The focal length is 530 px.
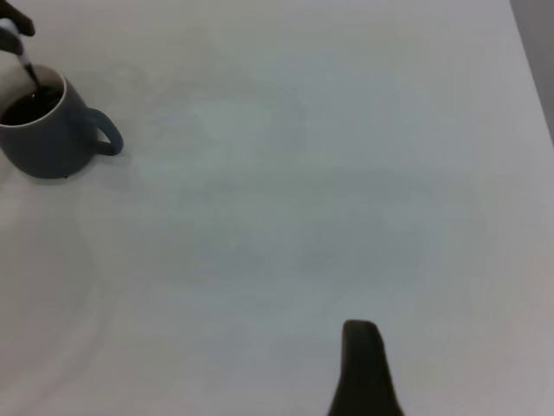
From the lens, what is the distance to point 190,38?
65.6 cm

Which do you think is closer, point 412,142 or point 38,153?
point 38,153

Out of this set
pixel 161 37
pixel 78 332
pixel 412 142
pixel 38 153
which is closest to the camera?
pixel 78 332

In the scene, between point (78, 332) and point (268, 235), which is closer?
point (78, 332)

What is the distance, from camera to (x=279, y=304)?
490 mm

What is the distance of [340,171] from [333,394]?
0.752ft

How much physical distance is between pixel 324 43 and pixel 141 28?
229 mm

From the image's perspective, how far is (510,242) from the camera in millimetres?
522

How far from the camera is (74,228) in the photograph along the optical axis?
0.53 m

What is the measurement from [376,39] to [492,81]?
14.7cm

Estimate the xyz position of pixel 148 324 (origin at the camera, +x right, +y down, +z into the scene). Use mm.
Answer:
(-112, 102, 480)

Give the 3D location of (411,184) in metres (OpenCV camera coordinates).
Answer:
(0.146, -0.030, 0.554)

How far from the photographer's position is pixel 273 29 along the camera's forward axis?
664 mm

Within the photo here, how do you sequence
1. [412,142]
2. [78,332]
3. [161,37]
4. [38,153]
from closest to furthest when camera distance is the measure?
[78,332]
[38,153]
[412,142]
[161,37]

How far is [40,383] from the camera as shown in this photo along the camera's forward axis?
0.46 m

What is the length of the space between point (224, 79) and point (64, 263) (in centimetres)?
27.7

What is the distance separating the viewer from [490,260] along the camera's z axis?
0.51 m

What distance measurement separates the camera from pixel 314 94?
0.61 m

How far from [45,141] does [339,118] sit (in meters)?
0.31

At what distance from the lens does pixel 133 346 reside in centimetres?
47.1

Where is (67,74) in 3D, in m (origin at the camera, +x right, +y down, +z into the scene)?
(-0.242, -0.162, 0.627)

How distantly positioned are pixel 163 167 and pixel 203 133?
61 millimetres
